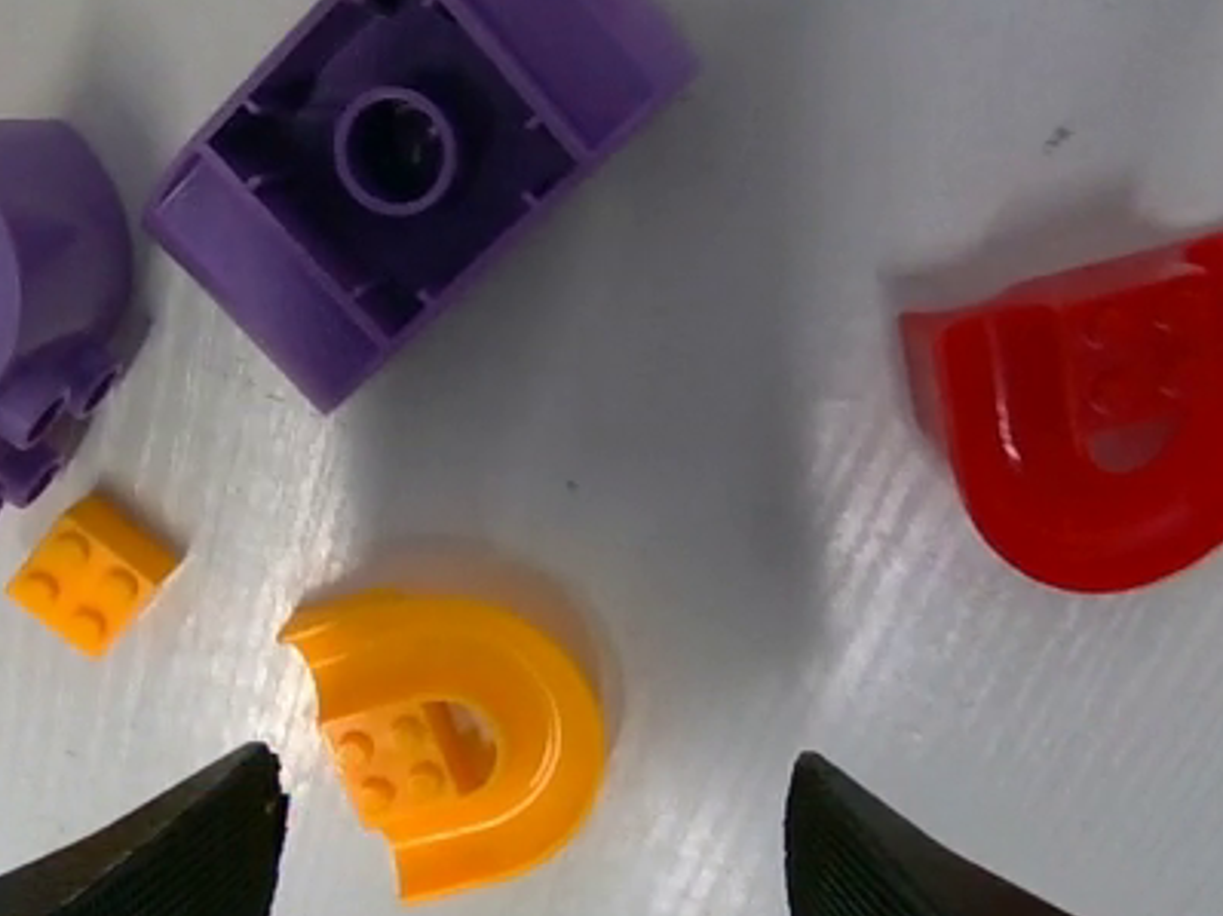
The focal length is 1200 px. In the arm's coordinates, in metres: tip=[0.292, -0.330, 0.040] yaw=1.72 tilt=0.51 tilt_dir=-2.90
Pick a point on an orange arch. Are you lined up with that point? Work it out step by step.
Orange arch: at (452, 749)
Going straight down, the gripper lands at: (544, 686)
Error right in the image ≈ -0.014 m
Error up in the image ≈ -0.011 m
Image right, in the arm's axes = (cos(yaw), sin(yaw)) = (cos(1.72), sin(1.72)) = (-0.149, 0.989)
Image up, in the arm's axes = (-sin(yaw), cos(yaw)) = (-0.989, -0.149)
Move = error right * image right + error up * image up = -0.014 * (-0.149, 0.989) + (-0.011) * (-0.989, -0.149) = (0.013, -0.012) m
Goal = tip + move = (0.292, -0.330) + (0.013, -0.012) = (0.305, -0.342) m
Length of the move = sqrt(0.013^2 + (-0.012)^2) = 0.018 m
Lined up (within 0.02 m)? 0.018 < 0.02, so yes
